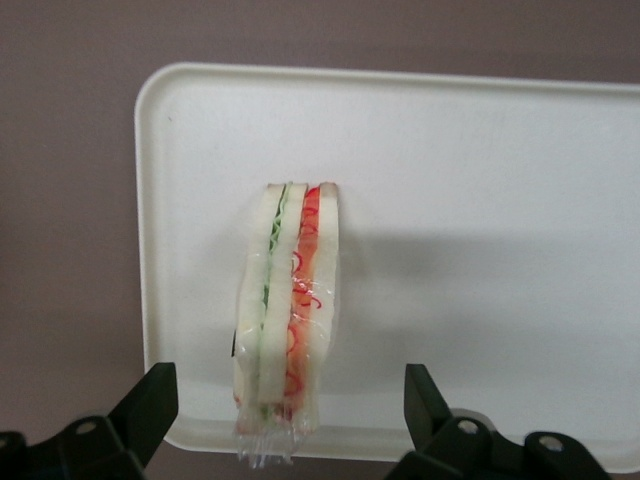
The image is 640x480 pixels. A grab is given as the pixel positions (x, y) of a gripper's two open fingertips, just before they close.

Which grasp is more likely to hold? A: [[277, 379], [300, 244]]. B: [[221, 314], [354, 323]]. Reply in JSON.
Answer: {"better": "B", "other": "finger_hits_object"}

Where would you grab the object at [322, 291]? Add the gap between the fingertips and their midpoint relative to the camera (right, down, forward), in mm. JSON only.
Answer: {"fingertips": [[224, 312], [354, 314]], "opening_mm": 69, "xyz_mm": [-18, 36, 206]}

